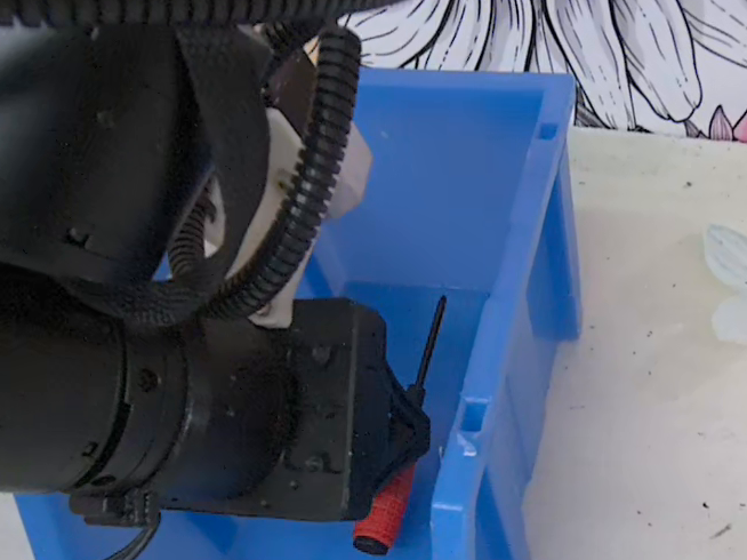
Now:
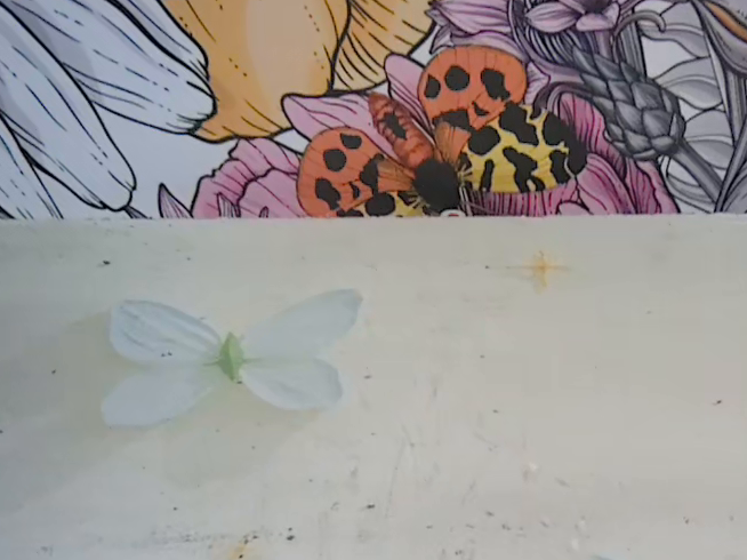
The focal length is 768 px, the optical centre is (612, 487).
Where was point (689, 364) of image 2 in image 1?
out of view
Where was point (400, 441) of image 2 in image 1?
out of view
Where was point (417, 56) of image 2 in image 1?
out of view
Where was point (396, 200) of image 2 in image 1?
out of view
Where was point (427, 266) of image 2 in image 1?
out of view
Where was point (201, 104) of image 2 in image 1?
out of view
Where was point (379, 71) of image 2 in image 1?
out of view
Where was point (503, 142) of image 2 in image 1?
out of view
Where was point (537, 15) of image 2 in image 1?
out of view
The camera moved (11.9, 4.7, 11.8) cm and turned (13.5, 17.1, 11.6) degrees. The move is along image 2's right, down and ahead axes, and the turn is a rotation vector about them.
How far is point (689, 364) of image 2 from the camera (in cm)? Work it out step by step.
In image 1: out of view, so can't triangulate
Estimated depth ~ 33.5 cm
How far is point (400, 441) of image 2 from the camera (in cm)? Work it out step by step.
In image 1: out of view, so can't triangulate
Estimated depth ~ 29.2 cm
